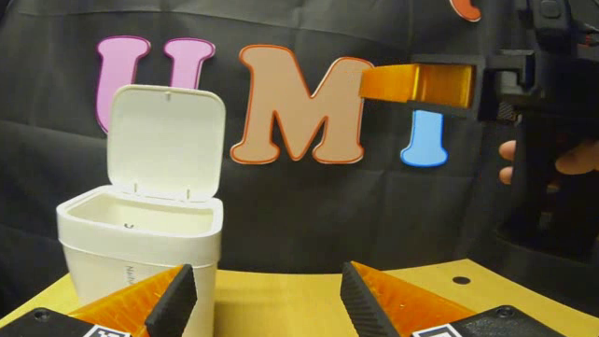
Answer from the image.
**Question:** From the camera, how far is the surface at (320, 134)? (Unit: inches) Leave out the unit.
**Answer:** 26.9

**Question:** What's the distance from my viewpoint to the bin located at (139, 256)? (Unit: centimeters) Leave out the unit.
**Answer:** 25.2

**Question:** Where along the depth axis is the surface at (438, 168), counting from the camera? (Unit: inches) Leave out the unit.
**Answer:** 29.5

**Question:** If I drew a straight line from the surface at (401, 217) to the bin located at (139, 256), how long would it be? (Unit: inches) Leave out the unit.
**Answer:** 26.5

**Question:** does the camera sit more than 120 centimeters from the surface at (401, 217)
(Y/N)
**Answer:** N

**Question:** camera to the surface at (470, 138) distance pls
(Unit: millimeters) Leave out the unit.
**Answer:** 743

